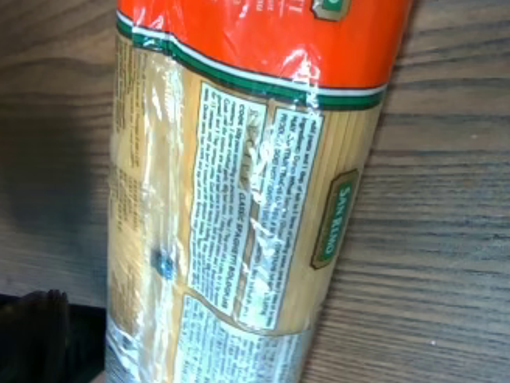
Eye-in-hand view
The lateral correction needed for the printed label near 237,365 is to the left.
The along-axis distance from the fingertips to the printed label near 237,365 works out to 4 cm.
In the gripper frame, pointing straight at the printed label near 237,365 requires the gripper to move down.
